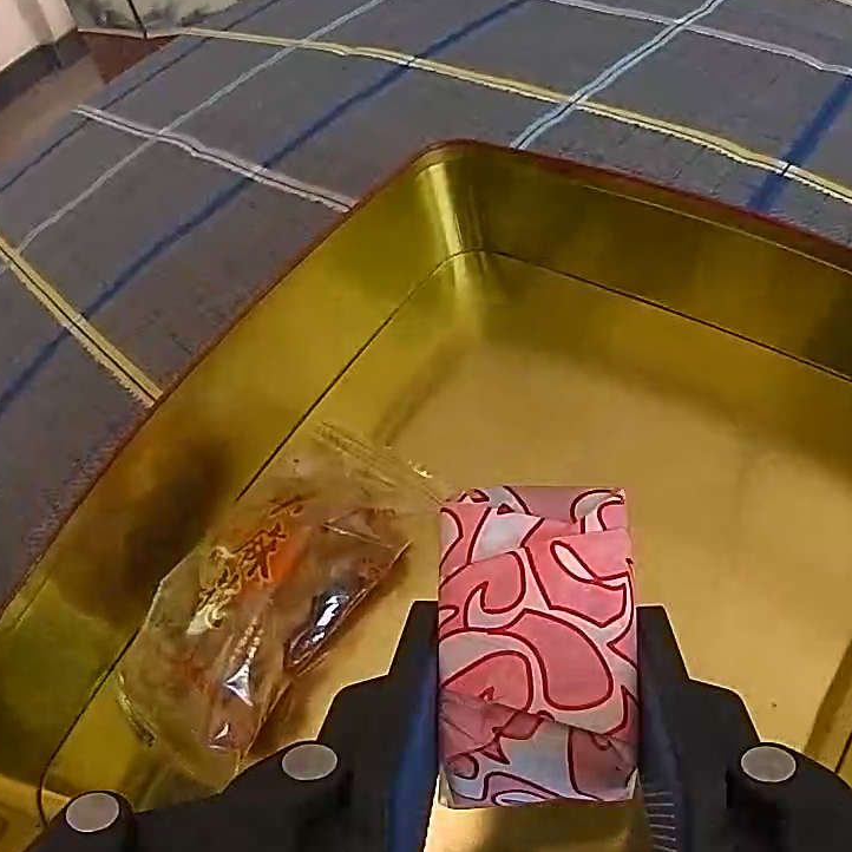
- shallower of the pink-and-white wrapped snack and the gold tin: The pink-and-white wrapped snack.
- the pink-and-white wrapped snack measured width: 3 cm.
